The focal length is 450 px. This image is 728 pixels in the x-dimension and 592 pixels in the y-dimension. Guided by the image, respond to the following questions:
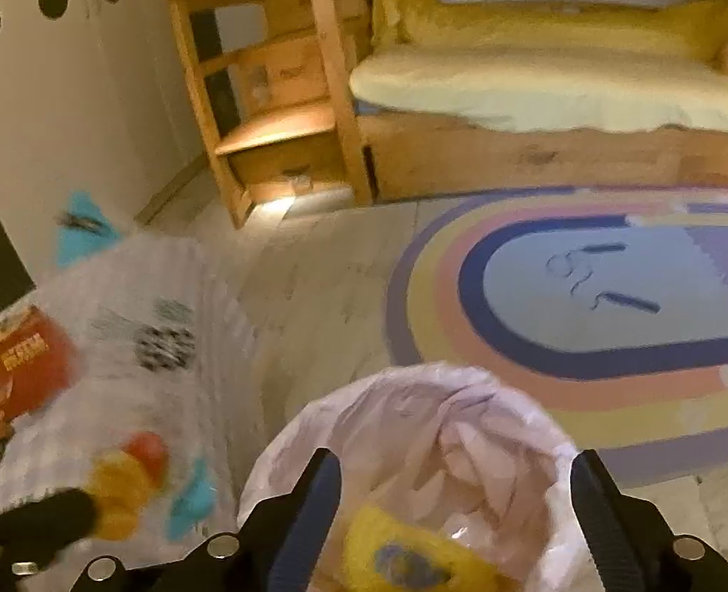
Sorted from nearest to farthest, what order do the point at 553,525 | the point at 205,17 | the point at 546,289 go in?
1. the point at 553,525
2. the point at 546,289
3. the point at 205,17

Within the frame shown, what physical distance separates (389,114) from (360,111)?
83mm

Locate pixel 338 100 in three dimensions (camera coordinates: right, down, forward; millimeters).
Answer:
(-91, -536, 1147)

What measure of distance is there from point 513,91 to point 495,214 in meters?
0.341

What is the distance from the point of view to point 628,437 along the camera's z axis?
552mm

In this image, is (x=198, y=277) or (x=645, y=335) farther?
(x=645, y=335)

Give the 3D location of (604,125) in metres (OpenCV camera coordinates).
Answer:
(0.626, -0.489, 1.028)

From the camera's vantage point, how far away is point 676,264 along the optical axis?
2.694 ft

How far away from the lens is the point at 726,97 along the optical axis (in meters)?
0.894

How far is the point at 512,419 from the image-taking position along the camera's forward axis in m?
0.341

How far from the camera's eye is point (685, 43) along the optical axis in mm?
1474

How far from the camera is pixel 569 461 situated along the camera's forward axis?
0.285 m

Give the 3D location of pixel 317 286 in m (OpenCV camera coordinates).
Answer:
(-0.110, -0.024, 1.052)

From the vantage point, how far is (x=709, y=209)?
3.163ft

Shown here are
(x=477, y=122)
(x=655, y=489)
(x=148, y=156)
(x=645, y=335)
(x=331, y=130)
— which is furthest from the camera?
(x=148, y=156)

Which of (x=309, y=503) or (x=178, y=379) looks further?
(x=178, y=379)

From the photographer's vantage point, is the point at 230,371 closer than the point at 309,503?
No

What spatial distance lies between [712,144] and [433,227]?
0.890 metres

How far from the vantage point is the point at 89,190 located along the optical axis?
1452 millimetres

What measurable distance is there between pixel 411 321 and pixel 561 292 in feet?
1.020

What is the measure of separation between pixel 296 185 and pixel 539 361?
1.050 m

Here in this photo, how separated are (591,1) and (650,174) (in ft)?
5.066

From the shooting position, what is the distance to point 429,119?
1.129 m
